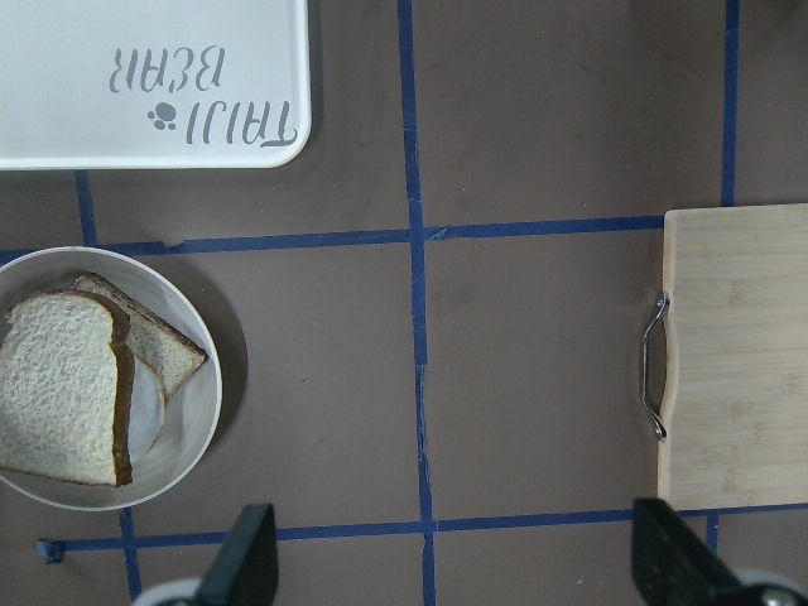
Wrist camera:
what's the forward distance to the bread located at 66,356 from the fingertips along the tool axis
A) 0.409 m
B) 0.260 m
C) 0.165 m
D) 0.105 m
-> B
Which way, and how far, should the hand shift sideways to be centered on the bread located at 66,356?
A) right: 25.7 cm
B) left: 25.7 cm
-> B
